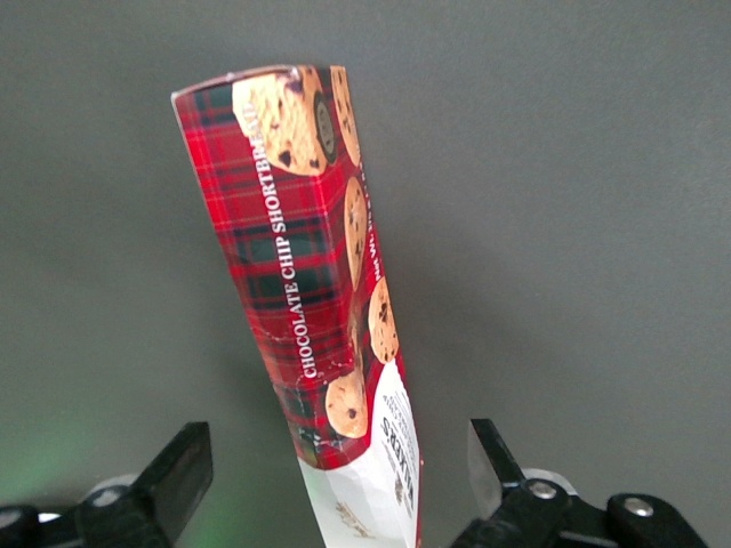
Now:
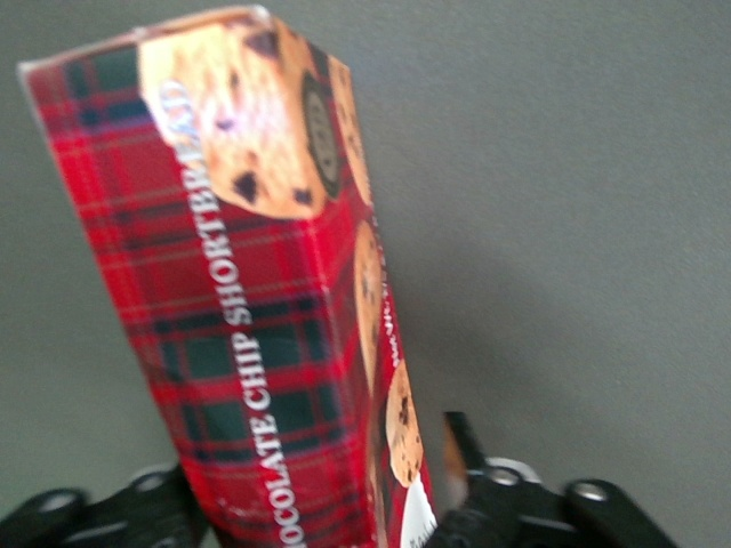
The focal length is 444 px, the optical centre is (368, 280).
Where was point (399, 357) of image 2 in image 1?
[380, 275]
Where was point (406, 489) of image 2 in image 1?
[382, 364]
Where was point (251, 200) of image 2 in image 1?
[287, 165]
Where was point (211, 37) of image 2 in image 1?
[269, 81]
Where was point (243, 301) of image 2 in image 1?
[282, 219]
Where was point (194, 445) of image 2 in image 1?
[253, 300]
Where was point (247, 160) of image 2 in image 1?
[286, 144]
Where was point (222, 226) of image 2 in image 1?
[272, 178]
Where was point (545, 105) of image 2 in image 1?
[485, 95]
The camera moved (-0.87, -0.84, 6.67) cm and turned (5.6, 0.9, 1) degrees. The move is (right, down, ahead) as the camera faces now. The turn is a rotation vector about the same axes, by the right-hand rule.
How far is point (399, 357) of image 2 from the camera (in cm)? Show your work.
Match in image 1: (380, 275)
Lens distortion: small
With the camera's turn undone = (380, 275) rotated by (-5.6, -0.9, -1) degrees = (373, 318)
Shift in y = 318 − 357 = -39 px
Pixels from centre = 318 − 280 = 38 px
Depth = (focal length × move down − pixels from centre × move ahead) / shift = (444 × (-0.84) − 38 × 6.67) / (-39) = (-372.96 − 253.46) / (-39) = -626.42 / (-39) = 16.1 cm
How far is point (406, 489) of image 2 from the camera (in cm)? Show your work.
Match in image 1: (382, 364)
Lens distortion: small
With the camera's turn undone = (382, 364) rotated by (-5.6, -0.9, -1) degrees = (377, 410)
Shift in y = 410 − 489 = -79 px
Pixels from centre = 410 − 280 = 130 px
Depth = (focal length × move down − pixels from centre × move ahead) / shift = (444 × (-0.84) − 130 × 6.67) / (-79) = (-372.96 − 867.1) / (-79) = -1240.06 / (-79) = 15.7 cm
